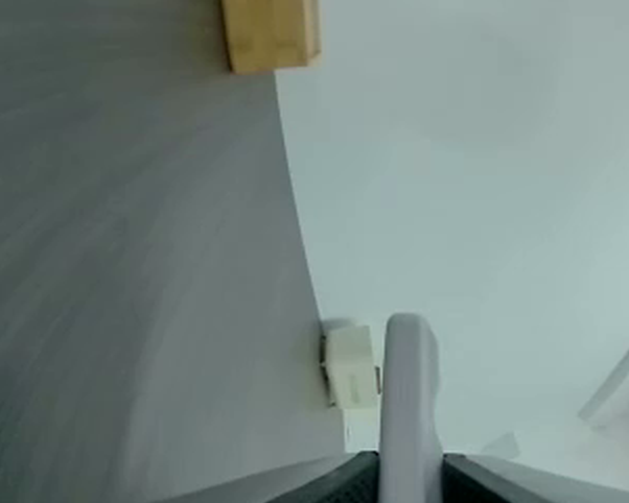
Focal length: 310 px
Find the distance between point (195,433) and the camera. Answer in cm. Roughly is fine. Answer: approximately 19 centimeters
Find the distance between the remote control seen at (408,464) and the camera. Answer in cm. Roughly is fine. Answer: approximately 8 centimeters
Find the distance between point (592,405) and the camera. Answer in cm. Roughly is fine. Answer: approximately 117 centimeters
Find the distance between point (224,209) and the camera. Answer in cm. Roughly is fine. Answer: approximately 31 centimeters
